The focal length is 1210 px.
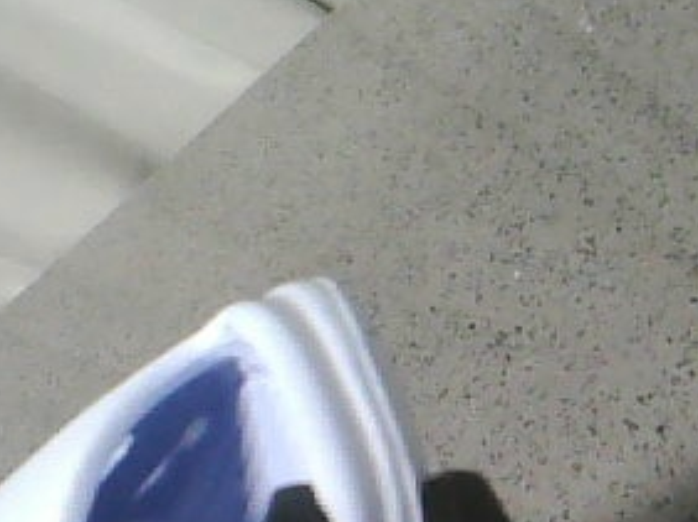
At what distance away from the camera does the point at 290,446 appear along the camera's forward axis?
0.483 ft

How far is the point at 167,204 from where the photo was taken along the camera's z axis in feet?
2.304

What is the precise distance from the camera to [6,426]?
759 mm

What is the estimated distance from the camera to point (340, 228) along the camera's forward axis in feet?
1.744

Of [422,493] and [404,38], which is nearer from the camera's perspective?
[422,493]

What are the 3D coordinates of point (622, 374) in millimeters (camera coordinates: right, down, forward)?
(82, 34, 361)

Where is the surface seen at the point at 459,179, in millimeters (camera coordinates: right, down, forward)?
(43, -32, 474)

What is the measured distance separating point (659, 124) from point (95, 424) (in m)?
0.258

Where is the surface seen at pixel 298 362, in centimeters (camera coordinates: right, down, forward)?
(-0.6, 1.3, 15.2)

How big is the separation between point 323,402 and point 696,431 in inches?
8.39

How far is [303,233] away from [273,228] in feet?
0.102

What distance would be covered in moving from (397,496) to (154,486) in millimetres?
75

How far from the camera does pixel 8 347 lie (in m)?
0.816

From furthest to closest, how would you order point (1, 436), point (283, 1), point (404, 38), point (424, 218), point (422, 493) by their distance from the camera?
point (1, 436)
point (283, 1)
point (404, 38)
point (424, 218)
point (422, 493)

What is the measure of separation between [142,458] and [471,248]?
275 mm

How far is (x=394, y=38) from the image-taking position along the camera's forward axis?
0.565 metres

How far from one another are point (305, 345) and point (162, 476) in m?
0.045

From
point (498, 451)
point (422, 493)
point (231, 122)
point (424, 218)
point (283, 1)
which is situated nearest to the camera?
point (422, 493)

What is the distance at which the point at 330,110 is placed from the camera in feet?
1.928

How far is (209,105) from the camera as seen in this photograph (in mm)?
698

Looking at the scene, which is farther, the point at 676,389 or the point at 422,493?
the point at 676,389

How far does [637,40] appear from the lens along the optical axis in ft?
1.379

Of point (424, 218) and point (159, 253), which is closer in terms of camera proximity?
point (424, 218)
